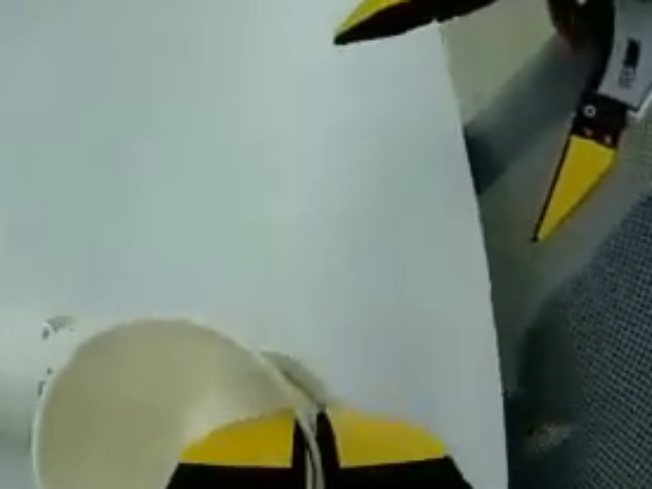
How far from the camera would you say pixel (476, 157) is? 35.9 centimetres.
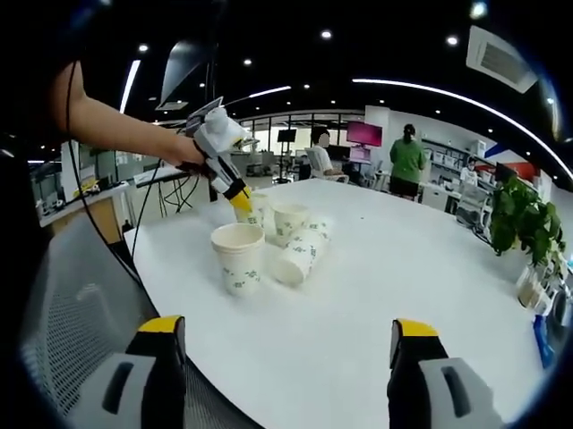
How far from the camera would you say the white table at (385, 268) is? 34.9 centimetres.
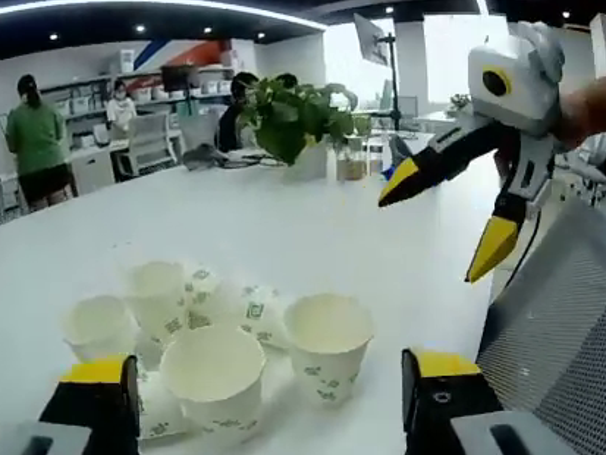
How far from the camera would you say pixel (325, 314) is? 25.8 centimetres.
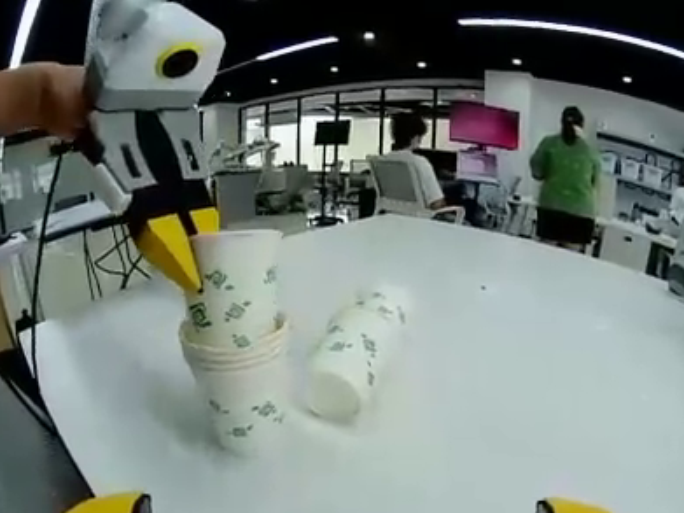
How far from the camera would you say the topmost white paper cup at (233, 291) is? 20.5 centimetres.
